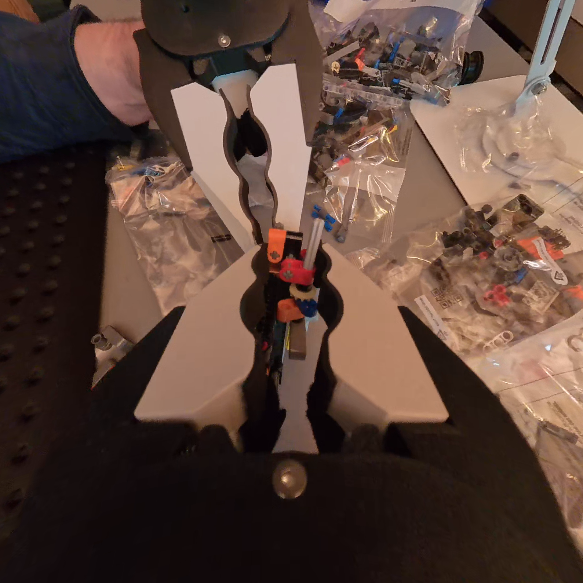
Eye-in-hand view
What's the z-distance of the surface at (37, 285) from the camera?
224 mm or so.

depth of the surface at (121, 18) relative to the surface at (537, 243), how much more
197 mm.

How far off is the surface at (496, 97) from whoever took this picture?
About 315 mm.

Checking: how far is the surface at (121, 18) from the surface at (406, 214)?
roughly 518 mm

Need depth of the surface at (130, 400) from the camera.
I'd say 67 mm.

